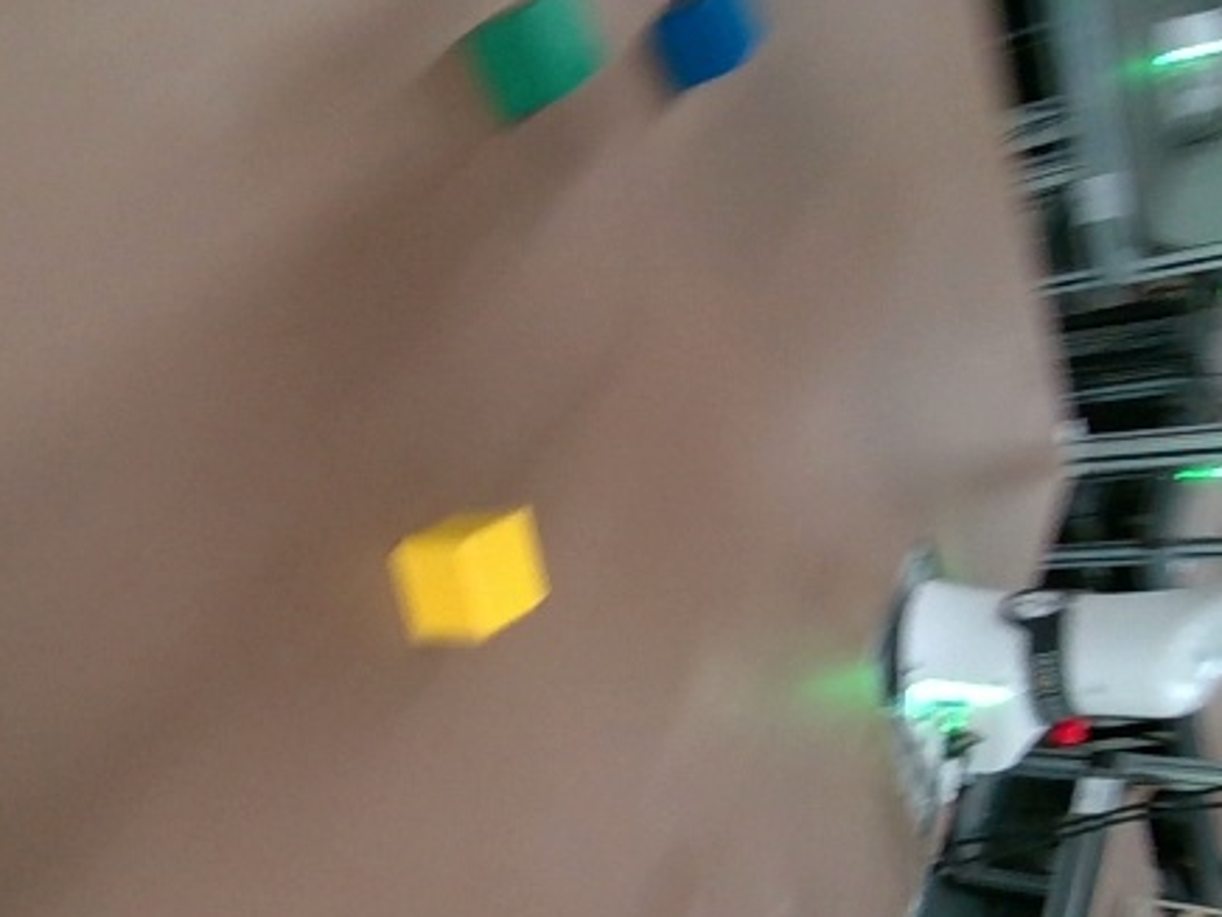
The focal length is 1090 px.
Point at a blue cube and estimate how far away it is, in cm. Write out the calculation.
Position in the image: (710, 26)
Opposite edges: (656, 54), (761, 7)
Size in pixels = √((761 − 656)² + (54 − 7)²) = 115 px
Real size ≈ 7.5 cm
Depth = focal length × real size / size in pixels = 1090 × 7.5 / 115 = 71.1 cm
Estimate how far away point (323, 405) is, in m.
0.53
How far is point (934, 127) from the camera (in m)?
1.25
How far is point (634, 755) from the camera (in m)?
0.72
